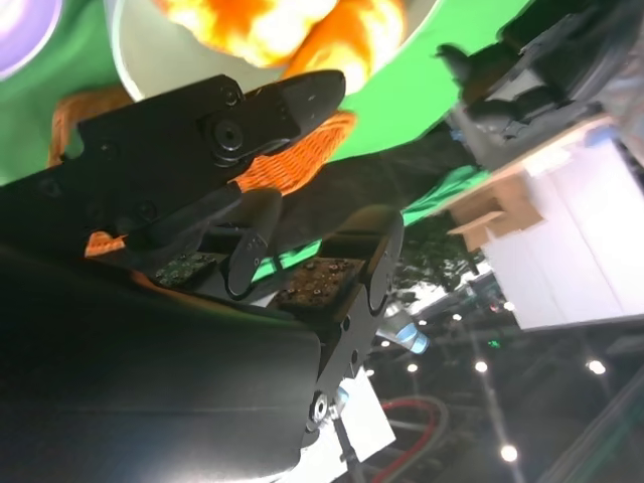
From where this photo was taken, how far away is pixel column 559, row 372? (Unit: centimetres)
431.4

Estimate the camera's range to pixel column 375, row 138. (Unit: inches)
28.5

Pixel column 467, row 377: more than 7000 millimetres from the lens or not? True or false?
false

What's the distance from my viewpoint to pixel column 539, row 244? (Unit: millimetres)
2414

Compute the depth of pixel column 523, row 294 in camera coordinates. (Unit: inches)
103.5

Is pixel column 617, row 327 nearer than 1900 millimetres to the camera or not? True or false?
false

